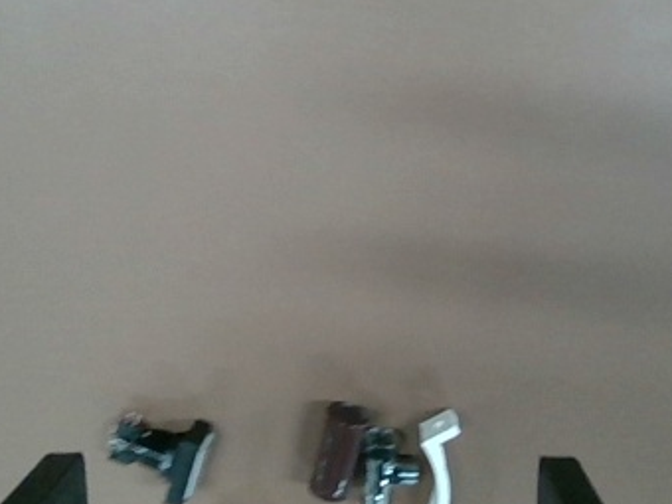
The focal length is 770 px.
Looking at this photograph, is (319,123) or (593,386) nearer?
(319,123)

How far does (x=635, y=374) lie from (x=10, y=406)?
431 millimetres

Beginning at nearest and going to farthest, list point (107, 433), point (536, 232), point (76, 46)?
1. point (76, 46)
2. point (536, 232)
3. point (107, 433)

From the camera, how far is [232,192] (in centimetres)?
48.9

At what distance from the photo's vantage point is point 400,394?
536mm

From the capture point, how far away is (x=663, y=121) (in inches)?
18.98

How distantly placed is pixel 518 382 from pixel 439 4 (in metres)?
0.262

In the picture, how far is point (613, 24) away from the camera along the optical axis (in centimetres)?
46.3

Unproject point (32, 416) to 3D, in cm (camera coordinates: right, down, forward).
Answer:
(-20.6, 11.1, 53.3)

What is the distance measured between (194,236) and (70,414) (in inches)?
6.10

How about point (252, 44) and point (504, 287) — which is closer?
point (252, 44)

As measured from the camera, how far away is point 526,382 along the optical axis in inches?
21.12

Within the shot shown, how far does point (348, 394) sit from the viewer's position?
0.535 m

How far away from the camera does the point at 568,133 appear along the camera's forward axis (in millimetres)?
483

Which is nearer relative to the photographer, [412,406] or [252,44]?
[252,44]

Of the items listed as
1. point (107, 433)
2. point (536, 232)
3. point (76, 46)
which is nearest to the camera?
point (76, 46)

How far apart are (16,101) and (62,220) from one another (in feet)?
0.256

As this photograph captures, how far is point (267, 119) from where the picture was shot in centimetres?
47.5

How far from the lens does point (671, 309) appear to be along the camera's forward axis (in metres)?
0.523

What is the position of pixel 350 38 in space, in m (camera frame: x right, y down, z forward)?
(0.009, -0.130, 0.461)

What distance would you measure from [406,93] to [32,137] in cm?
23.3

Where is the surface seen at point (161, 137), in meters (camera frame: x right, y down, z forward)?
(-0.108, -0.072, 0.477)

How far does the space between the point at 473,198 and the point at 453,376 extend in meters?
0.127
